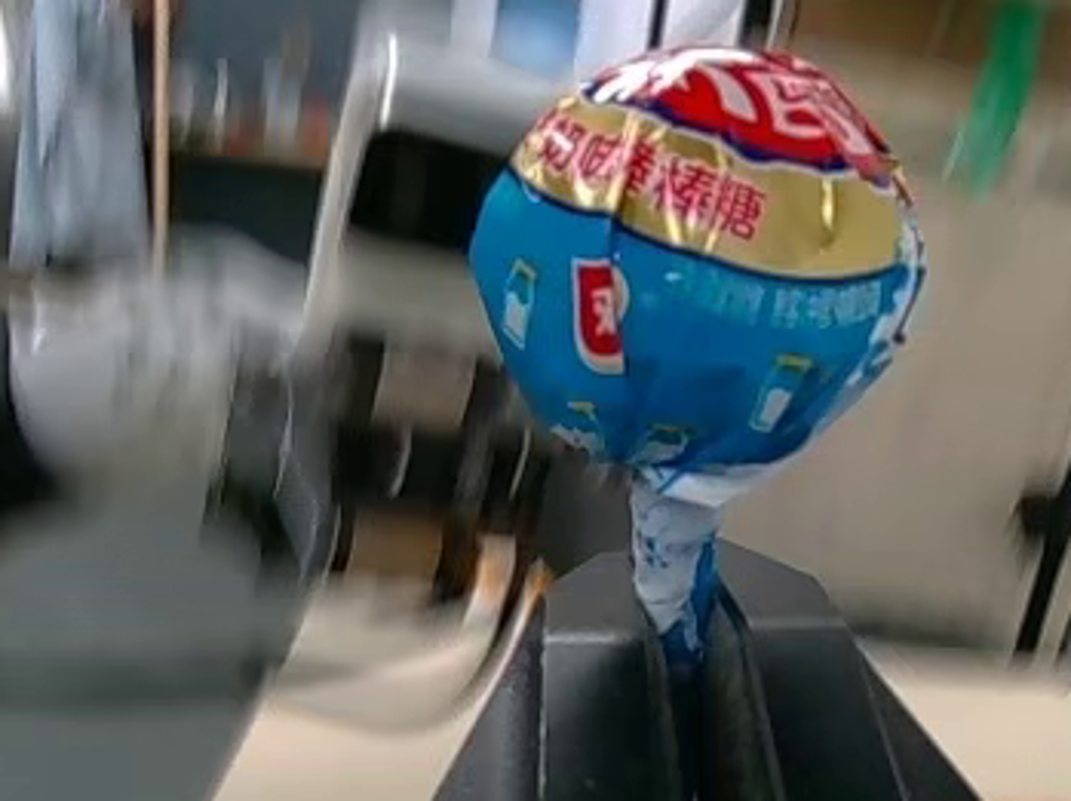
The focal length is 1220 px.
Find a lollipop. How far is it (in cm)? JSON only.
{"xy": [701, 265], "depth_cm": 7.8}
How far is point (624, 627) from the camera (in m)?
0.08
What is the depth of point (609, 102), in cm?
8.4
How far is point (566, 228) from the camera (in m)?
0.08
